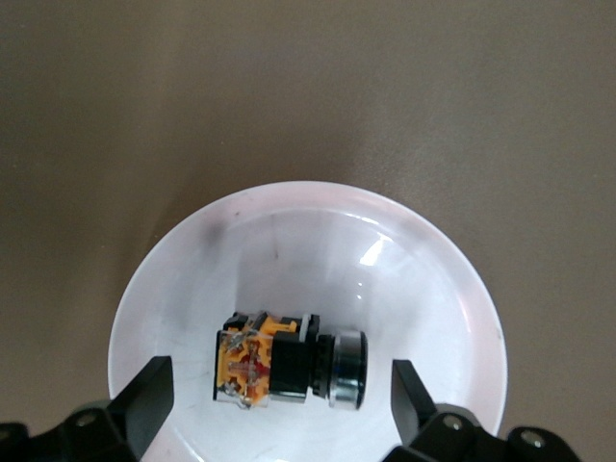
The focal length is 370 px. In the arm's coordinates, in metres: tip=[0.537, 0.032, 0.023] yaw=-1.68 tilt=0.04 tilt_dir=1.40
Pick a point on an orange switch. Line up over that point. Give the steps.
Orange switch: pixel (289, 371)
Where the gripper would land: (285, 367)
Error right in the picture: about 0.002 m
Error up in the picture: about -0.001 m
Picture right, in the arm's axes = (cos(yaw), sin(yaw)) = (cos(-1.68), sin(-1.68)) = (-0.109, -0.994)
Picture up, in the arm's axes = (-sin(yaw), cos(yaw)) = (0.994, -0.109)
Move = error right * picture right + error up * picture up = 0.002 * (-0.109, -0.994) + (-0.001) * (0.994, -0.109) = (-0.001, -0.002) m
Target = tip + move = (0.537, 0.032) + (-0.001, -0.002) = (0.536, 0.030) m
Distance to move = sqrt((-0.001)^2 + (-0.002)^2) = 0.002 m
Lined up already (within 0.02 m)? 0.002 < 0.02, so yes
